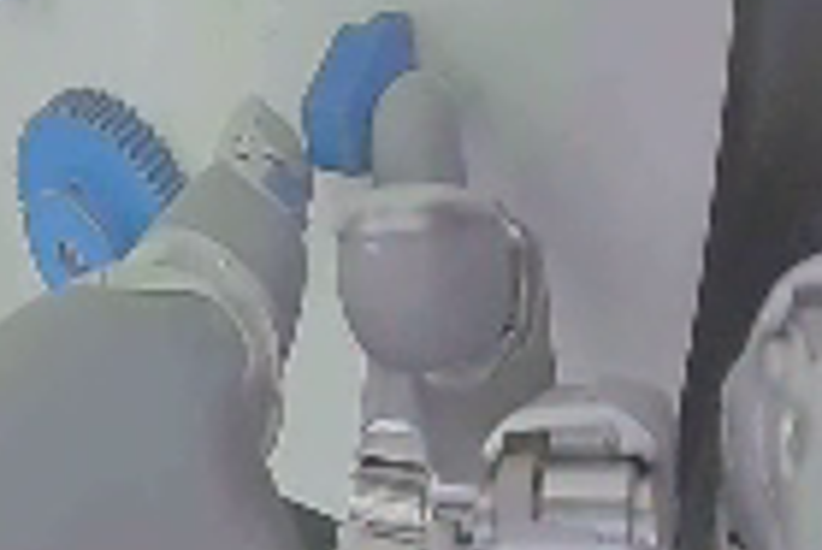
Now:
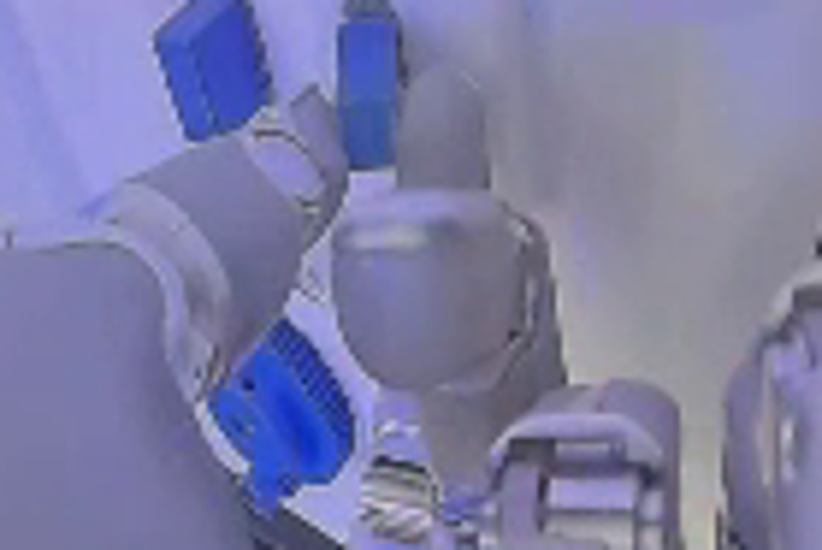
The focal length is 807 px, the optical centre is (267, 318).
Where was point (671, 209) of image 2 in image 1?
out of view
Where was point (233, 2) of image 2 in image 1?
out of view
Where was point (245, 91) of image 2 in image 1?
out of view
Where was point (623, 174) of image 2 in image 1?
out of view
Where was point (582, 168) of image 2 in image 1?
out of view
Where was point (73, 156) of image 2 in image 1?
out of view
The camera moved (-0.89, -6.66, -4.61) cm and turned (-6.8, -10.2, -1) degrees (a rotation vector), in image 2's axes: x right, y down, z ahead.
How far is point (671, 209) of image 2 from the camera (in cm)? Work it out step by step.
In image 1: out of view, so can't triangulate
Estimated depth ~ 12.1 cm
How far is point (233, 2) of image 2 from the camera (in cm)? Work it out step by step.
In image 1: out of view, so can't triangulate
Estimated depth ~ 15.2 cm
